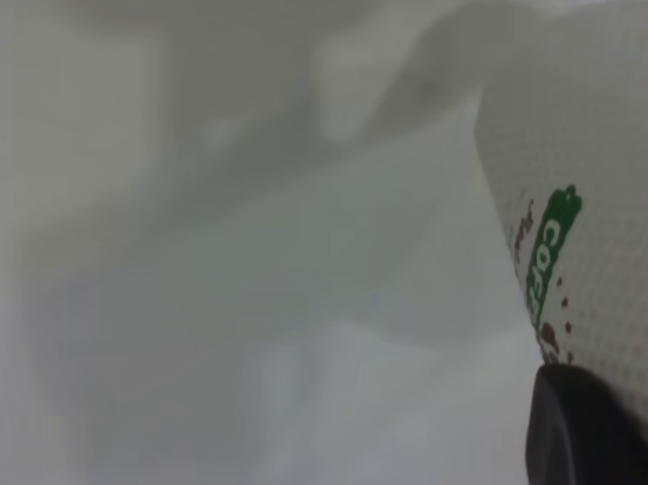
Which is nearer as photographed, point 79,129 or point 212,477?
point 79,129

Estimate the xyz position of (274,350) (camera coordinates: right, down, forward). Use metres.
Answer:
(-0.019, 0.041, 0.267)

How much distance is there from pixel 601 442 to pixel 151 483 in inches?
8.44

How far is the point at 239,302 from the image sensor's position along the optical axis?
0.852 ft

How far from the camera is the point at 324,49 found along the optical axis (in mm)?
239

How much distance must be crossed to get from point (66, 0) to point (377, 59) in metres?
0.101

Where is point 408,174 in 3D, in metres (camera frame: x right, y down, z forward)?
(0.030, -0.025, 0.256)

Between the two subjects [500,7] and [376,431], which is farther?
[376,431]

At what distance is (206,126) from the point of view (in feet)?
0.789

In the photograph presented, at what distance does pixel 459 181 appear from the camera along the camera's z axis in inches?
10.23

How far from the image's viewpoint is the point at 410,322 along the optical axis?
27.3 cm

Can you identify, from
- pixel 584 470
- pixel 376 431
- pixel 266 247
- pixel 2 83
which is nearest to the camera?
pixel 584 470

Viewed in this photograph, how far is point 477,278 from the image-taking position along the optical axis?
0.893 feet

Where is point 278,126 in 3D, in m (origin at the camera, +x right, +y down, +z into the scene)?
(-0.015, -0.040, 0.244)

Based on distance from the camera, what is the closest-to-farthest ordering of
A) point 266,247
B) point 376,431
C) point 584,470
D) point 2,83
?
point 584,470
point 2,83
point 266,247
point 376,431

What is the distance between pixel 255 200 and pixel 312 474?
0.115m

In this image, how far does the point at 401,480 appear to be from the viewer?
293 mm

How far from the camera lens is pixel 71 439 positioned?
0.864 feet

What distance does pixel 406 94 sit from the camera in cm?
24.7

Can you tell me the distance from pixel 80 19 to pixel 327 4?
0.078m

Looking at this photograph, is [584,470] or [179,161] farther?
[179,161]

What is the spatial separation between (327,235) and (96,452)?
0.391 feet
